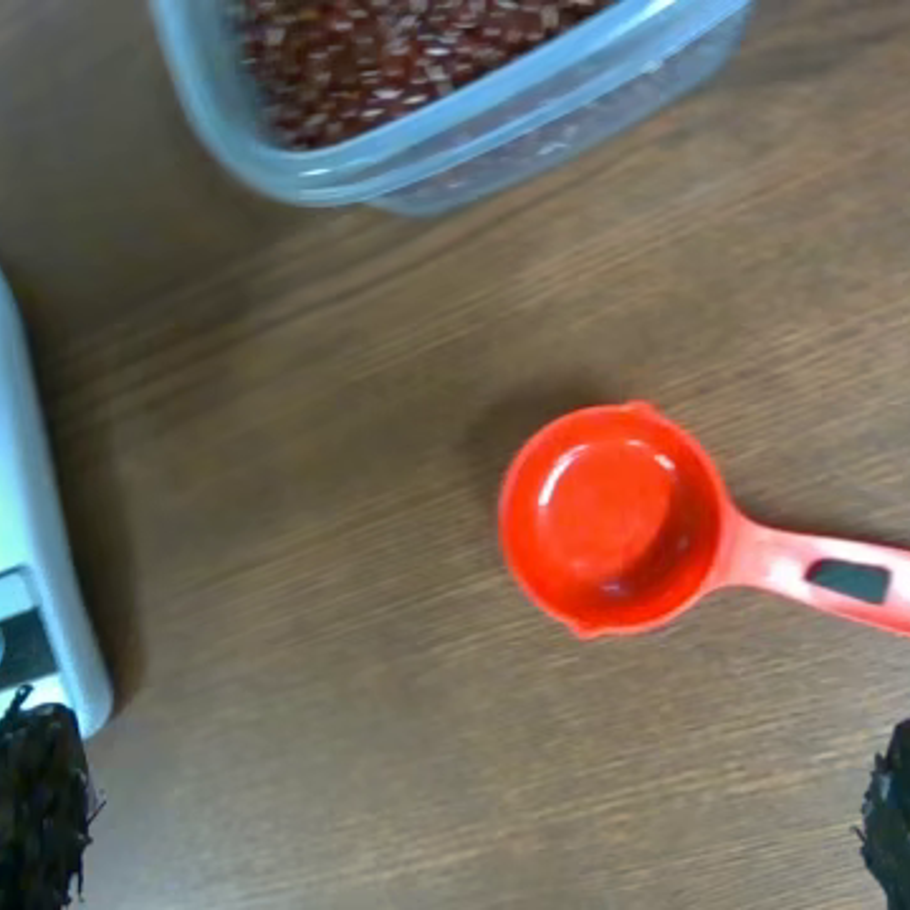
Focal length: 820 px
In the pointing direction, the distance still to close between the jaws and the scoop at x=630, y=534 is 13 cm.
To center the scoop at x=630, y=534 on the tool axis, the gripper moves 4 cm to the right and 4 cm down.
